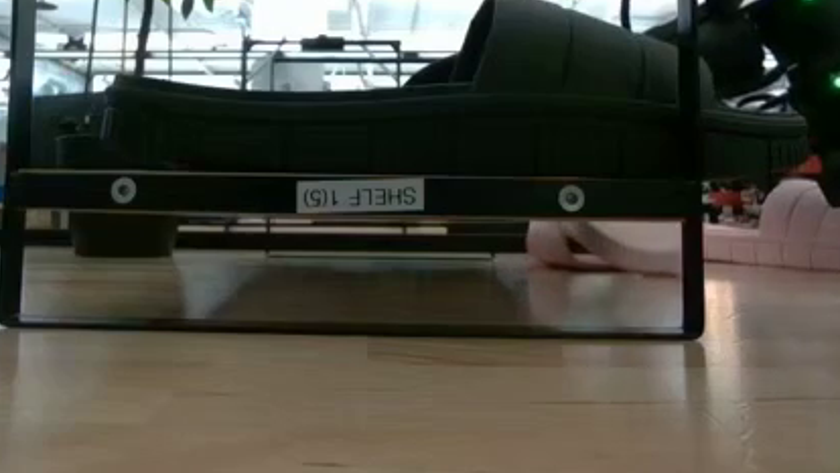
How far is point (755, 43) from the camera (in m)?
0.44
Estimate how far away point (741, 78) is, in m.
0.44
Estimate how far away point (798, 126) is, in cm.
43.9
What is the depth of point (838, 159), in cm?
37.7
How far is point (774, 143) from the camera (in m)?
0.44
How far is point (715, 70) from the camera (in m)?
0.44
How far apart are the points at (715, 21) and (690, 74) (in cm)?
4.1
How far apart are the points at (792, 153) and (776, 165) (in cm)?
2.0
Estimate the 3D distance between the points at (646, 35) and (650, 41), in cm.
0.5
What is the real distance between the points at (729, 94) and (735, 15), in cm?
5.3
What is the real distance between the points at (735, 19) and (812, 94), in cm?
6.8
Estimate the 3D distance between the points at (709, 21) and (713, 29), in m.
0.01
